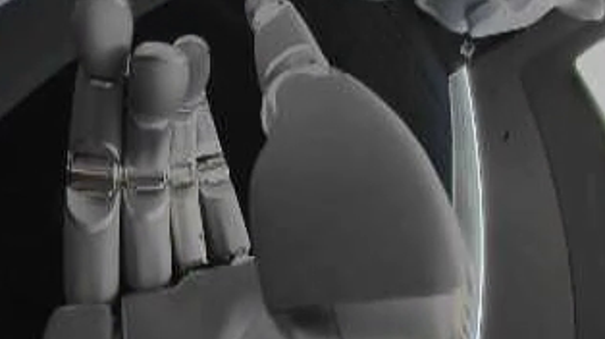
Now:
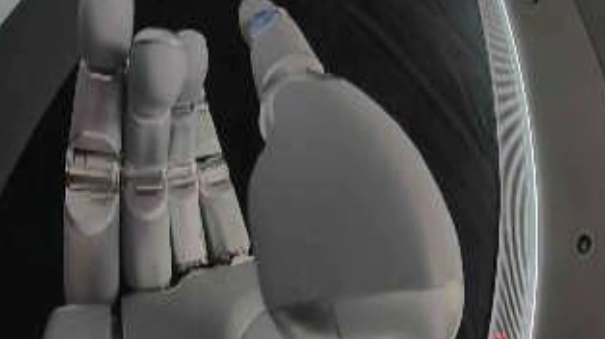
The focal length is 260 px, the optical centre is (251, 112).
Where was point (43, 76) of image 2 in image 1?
[39, 62]
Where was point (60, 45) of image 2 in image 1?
[64, 40]
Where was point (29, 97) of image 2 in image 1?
[20, 77]
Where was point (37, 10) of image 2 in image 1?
out of view
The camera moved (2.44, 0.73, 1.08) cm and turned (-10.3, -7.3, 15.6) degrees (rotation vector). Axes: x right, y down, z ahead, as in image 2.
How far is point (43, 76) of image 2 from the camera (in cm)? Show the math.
Match in image 1: (39, 62)
Lens distortion: too large to triangulate
Depth ≈ 23.3 cm
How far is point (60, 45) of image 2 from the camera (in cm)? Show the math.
Match in image 1: (64, 40)
Lens distortion: too large to triangulate
Depth ≈ 24.2 cm
